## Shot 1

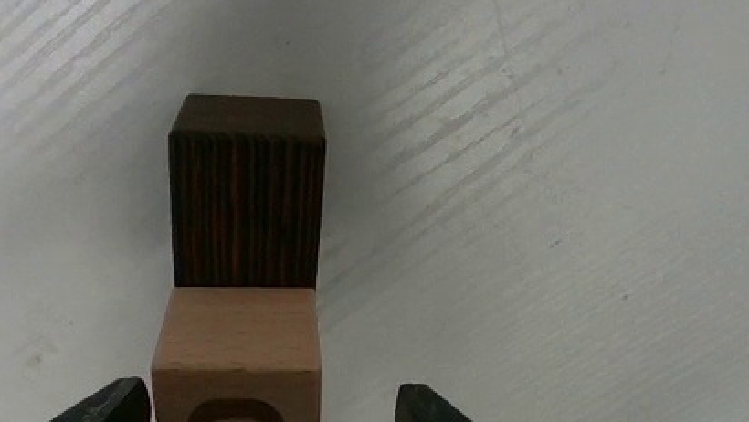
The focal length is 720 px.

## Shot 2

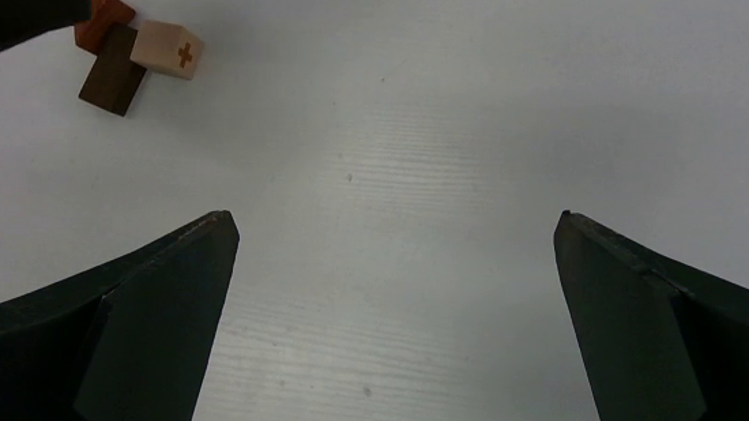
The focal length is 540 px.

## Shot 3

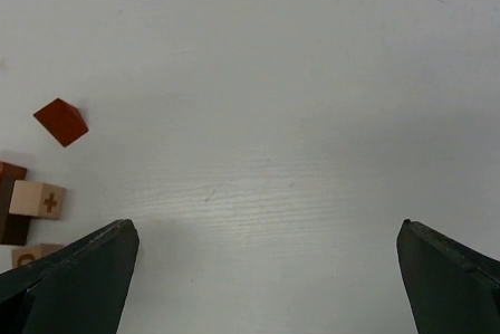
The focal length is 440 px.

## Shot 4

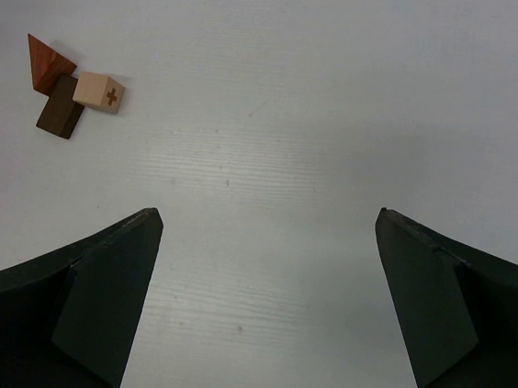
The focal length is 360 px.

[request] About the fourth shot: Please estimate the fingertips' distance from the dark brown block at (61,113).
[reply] ~290 mm
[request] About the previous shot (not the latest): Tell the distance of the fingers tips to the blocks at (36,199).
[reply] ~301 mm
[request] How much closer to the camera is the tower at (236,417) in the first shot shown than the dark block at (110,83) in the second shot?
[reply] 237 mm
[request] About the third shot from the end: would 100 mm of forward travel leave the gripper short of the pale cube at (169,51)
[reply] yes
